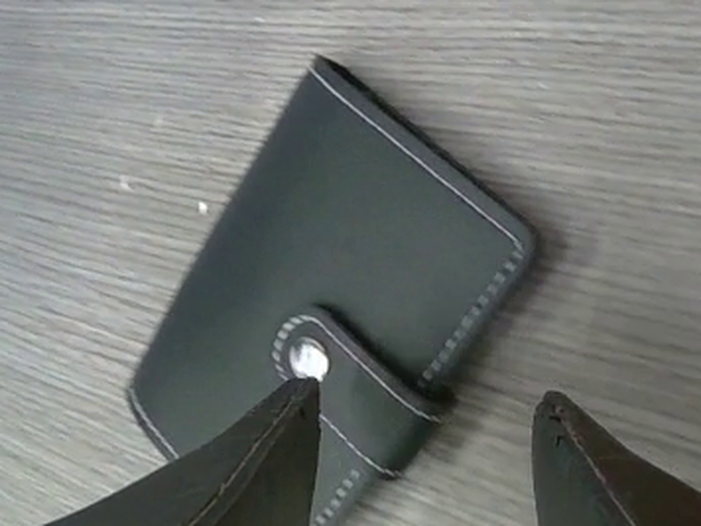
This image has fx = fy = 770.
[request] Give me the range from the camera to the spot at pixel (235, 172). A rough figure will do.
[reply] 22 centimeters.
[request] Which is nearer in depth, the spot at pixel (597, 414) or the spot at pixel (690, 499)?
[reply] The spot at pixel (690, 499).
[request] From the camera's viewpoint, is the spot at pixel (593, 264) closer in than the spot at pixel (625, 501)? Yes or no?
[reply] No.
